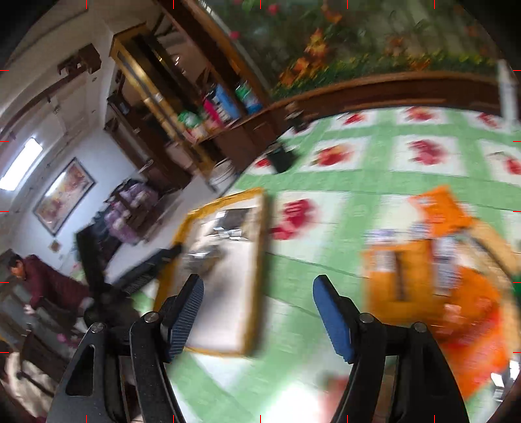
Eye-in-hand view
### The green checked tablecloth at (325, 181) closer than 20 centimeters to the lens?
No.

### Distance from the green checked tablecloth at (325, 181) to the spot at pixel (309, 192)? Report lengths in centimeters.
3.6 centimeters.

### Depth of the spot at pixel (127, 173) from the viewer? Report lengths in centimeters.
410.1 centimeters.

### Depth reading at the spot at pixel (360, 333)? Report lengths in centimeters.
6.5 centimeters.

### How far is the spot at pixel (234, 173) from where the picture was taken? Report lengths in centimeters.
195.8 centimeters.

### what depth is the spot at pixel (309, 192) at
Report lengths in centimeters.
34.8 centimeters.

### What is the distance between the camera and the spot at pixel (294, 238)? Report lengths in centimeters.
29.2 centimeters.

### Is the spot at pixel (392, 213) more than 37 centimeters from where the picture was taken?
No.

